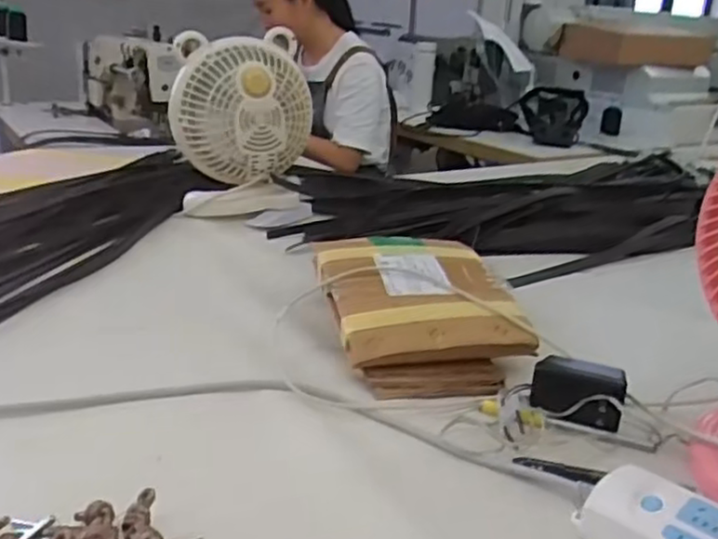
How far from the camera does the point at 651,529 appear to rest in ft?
1.461

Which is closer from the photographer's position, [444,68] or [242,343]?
[242,343]

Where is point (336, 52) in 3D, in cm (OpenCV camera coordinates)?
(-5.8, -55.6, 177.6)

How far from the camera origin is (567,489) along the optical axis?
50.8 centimetres

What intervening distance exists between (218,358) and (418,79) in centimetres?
197.1

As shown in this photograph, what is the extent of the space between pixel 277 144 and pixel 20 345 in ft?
1.632

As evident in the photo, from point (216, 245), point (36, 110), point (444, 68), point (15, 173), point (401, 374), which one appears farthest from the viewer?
point (444, 68)

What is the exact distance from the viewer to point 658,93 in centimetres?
197.4

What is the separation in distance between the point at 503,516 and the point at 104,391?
0.353 meters

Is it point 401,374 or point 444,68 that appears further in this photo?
point 444,68

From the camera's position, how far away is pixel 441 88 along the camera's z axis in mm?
2379

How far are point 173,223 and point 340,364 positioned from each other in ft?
1.620

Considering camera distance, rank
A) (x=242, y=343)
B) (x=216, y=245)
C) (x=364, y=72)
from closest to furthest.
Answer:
(x=242, y=343) → (x=216, y=245) → (x=364, y=72)

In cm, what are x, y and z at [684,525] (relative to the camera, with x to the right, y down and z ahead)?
(21.3, 16.7, 45.2)

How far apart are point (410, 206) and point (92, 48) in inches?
50.07

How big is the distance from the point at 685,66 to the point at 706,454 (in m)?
1.861

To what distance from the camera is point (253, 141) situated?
1037 millimetres

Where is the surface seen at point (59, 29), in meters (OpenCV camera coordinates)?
(-0.798, -0.642, 1.852)

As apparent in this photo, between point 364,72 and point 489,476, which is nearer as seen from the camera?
point 489,476

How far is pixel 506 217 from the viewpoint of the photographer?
1072 mm

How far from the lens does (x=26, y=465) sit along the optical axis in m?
0.510

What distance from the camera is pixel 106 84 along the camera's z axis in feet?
6.227

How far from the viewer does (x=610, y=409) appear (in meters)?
0.577
